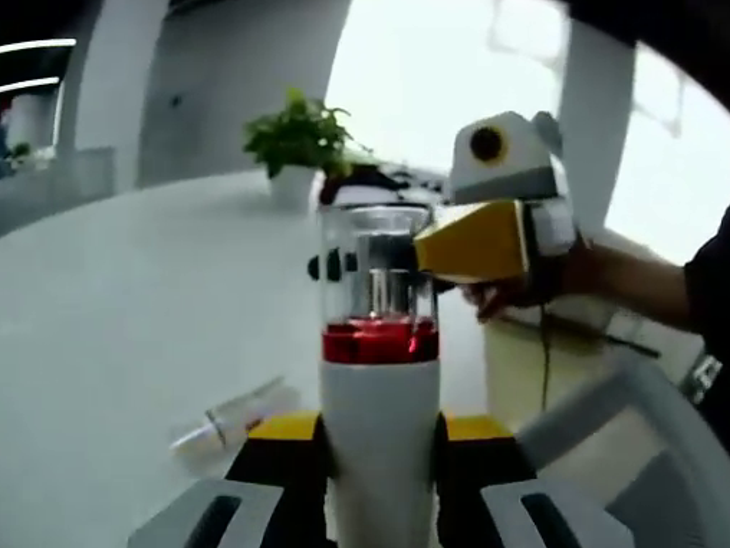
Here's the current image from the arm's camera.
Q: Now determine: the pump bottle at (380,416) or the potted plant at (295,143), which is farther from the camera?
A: The potted plant.
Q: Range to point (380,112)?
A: Approx. 198 cm.
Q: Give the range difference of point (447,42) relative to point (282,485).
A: Approx. 159 cm.
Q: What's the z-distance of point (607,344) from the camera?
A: Approx. 191 cm.
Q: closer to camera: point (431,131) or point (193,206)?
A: Point (193,206).
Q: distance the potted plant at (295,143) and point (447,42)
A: Approx. 171 cm.
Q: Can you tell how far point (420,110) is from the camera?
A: Approx. 190 cm.
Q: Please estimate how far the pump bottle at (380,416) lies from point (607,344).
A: Approx. 277 cm.
